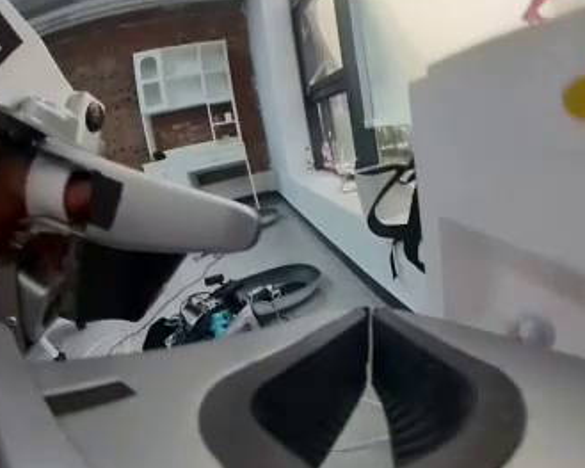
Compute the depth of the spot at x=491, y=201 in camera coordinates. 10.5 cm
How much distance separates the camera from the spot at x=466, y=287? 15.4 cm
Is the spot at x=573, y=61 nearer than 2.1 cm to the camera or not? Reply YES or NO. NO
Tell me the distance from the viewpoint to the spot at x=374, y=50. 116.8 cm
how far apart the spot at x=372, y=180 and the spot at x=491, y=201 95.3 cm
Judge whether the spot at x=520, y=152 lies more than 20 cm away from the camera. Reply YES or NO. NO
